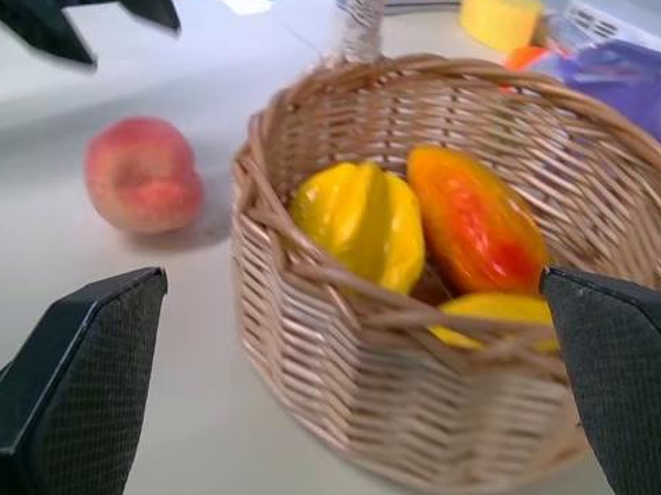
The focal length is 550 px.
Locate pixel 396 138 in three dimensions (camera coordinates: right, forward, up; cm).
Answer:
(3.9, 32.8, 6.4)

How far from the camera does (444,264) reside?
11.34 inches

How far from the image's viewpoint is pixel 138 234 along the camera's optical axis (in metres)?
0.321

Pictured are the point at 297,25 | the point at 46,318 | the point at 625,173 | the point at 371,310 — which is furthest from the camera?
the point at 297,25

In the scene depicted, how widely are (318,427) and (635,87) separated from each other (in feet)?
1.074

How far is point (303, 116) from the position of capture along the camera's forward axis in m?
0.280

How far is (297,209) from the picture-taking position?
253 millimetres

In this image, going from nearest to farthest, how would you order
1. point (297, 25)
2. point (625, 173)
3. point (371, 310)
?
point (371, 310) → point (625, 173) → point (297, 25)

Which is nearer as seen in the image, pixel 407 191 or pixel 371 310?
pixel 371 310

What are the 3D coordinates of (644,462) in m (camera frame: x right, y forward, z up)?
(0.041, 0.073, -0.028)

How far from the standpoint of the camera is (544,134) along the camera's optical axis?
0.986ft

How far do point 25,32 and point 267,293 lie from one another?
0.161 metres

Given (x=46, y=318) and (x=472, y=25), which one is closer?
(x=46, y=318)

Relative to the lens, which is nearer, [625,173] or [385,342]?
[385,342]

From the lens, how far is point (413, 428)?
20.0 cm

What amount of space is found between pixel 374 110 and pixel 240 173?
0.114m

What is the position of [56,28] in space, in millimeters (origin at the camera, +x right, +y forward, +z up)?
(-121, 236, 97)

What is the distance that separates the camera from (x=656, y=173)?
244 millimetres

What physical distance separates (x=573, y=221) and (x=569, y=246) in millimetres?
14

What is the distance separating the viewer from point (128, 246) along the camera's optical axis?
12.34 inches

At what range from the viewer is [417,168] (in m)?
0.316

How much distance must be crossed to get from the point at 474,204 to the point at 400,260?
0.064 metres
